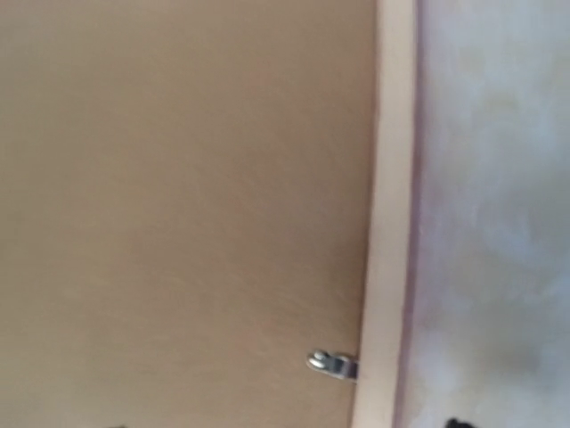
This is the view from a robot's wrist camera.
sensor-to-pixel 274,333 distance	19.1 centimetres.
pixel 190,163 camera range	21.4 centimetres.
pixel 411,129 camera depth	18.8 centimetres.
